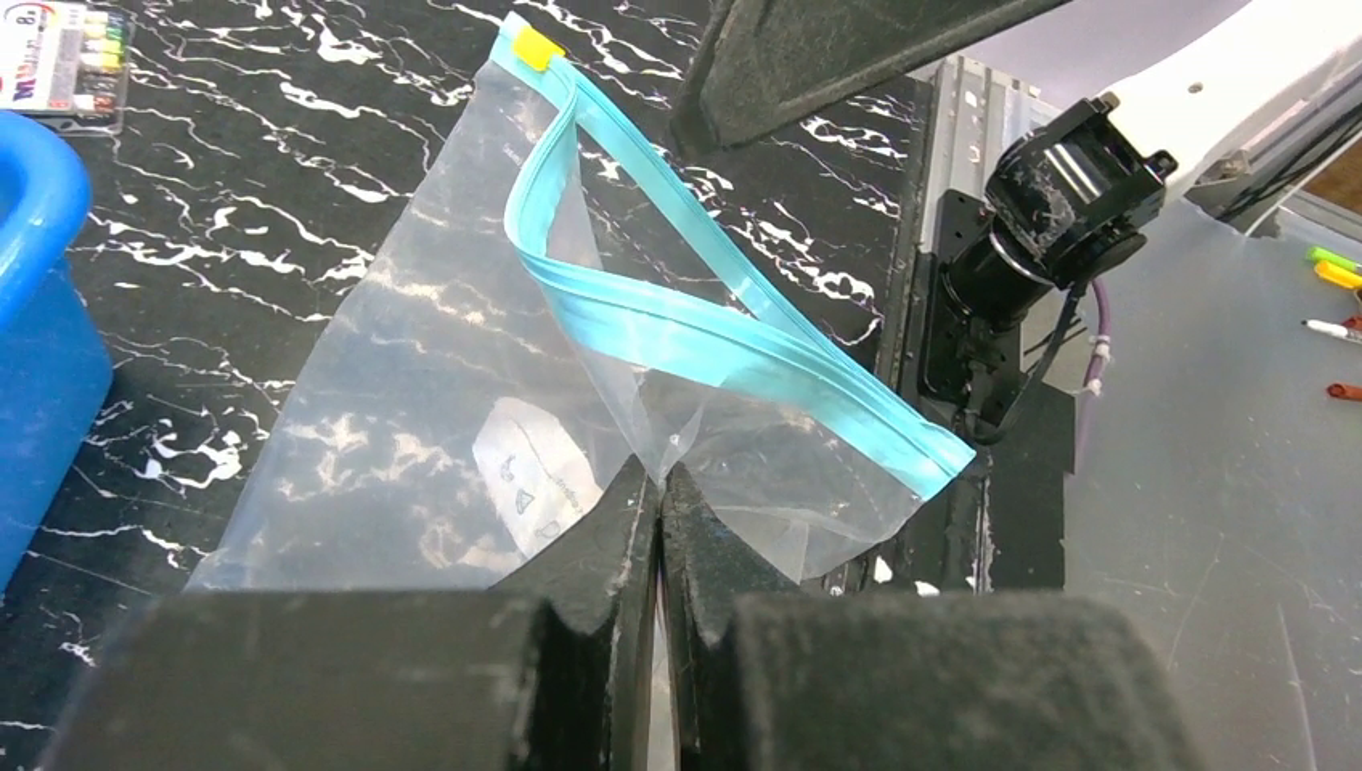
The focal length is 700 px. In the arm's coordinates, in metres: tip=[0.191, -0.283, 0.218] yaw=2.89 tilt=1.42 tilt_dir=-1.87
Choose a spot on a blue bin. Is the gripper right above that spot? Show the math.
Blue bin: pixel (53, 357)
Going straight down, the gripper lands at: (546, 652)
Offset right in the image ≈ -0.211 m
Offset up in the image ≈ 0.090 m
Image right, in the arm's axes = (cos(yaw), sin(yaw)) = (cos(2.89), sin(2.89)) = (-0.969, 0.249)
Image up, in the arm's axes = (-sin(yaw), cos(yaw)) = (-0.249, -0.969)
Move = offset right × image right + offset up × image up = -0.211 × (-0.969, 0.249) + 0.090 × (-0.249, -0.969) = (0.182, -0.140) m
Goal = tip + move = (0.191, -0.283) + (0.182, -0.140) = (0.373, -0.423) m
Distance to move = √(0.182² + (-0.140)²) = 0.230 m
Lined up (within 0.02 m)? 0.230 ≥ 0.02, so no
